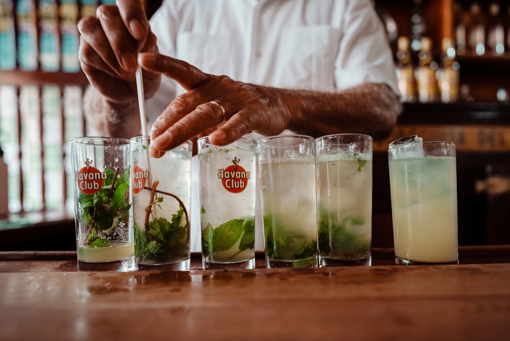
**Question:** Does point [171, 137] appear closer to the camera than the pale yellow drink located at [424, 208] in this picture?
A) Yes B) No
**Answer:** A)

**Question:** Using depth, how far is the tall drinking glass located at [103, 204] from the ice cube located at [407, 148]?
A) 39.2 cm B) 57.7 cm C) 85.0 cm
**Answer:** A)

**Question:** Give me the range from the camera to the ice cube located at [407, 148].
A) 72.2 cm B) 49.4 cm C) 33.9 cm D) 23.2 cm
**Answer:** A)

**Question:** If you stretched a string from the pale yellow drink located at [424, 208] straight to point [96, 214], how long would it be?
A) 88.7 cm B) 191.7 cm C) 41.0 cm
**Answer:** C)

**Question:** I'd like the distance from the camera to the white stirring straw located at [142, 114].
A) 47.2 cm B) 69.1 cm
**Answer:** B)

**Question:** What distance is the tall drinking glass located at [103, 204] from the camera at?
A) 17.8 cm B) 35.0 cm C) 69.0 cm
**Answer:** C)

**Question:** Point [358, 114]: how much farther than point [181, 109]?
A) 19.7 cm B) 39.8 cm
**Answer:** B)

